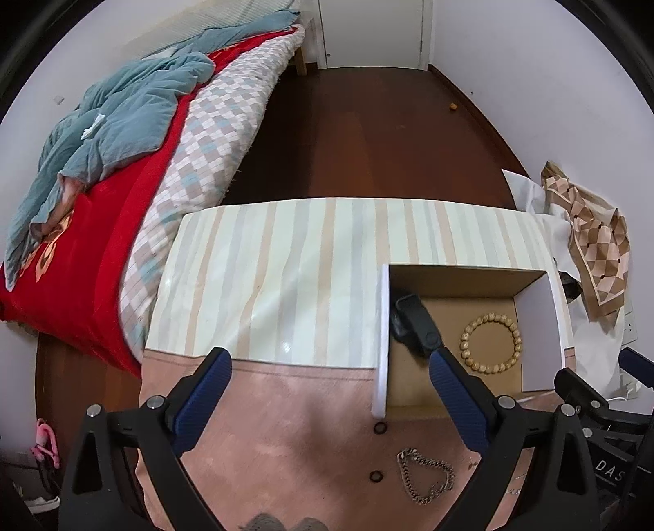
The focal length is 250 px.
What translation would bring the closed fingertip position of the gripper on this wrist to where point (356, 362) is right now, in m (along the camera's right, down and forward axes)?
(0.027, 0.049, 0.104)

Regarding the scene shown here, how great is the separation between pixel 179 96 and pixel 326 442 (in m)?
0.756

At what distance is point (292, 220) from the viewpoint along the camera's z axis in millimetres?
313

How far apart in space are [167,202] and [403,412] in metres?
0.416

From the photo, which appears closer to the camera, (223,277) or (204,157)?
(223,277)

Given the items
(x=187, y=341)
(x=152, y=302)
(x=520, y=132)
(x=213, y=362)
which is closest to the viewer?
(x=213, y=362)

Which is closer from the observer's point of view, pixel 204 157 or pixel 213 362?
pixel 213 362

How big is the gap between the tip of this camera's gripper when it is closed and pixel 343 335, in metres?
0.120

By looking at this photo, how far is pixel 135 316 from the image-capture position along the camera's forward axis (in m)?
0.256

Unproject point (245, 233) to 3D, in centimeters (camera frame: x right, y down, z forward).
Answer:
(-10.8, -5.6, 31.0)

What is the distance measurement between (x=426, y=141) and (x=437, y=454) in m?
1.239

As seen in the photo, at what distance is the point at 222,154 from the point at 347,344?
40.6 centimetres

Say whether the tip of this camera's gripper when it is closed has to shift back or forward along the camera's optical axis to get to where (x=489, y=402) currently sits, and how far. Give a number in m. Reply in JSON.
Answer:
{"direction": "back", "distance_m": 0.065}

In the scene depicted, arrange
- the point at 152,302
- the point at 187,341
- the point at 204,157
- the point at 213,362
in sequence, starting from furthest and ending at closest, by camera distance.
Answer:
1. the point at 204,157
2. the point at 152,302
3. the point at 187,341
4. the point at 213,362

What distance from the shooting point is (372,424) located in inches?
8.18

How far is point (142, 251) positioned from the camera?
0.279 meters

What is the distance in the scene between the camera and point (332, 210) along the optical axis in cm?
31.1

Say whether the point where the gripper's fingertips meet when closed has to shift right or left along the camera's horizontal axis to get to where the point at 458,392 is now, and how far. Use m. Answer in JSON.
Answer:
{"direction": "right", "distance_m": 0.050}

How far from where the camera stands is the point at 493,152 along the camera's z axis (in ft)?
3.210

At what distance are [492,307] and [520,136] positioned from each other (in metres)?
1.123

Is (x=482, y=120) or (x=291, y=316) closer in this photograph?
(x=291, y=316)

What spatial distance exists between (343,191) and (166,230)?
71.4 cm

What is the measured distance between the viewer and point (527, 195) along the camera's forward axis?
0.592m

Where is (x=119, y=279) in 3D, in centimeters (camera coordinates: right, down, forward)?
(-28.3, 0.3, 25.2)

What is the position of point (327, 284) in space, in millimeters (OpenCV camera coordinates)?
(-2, 7, 270)

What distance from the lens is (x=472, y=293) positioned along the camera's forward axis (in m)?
0.236

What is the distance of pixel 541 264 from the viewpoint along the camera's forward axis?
10.06 inches
